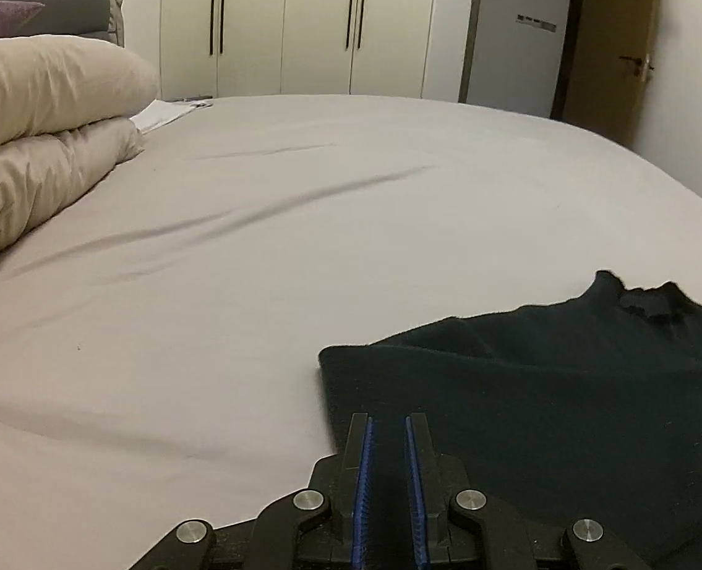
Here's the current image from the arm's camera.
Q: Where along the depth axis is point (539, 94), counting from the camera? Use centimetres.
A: The depth is 275.1 cm.
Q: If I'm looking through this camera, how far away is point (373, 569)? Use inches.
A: Close to 3.9 in.
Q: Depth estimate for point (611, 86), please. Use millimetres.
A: It's roughly 1774 mm from the lens.
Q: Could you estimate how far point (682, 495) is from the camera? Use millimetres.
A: That's 106 mm.
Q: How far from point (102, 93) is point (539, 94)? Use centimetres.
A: Somewhere around 334.0 cm.
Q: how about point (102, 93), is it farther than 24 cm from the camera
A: Yes.
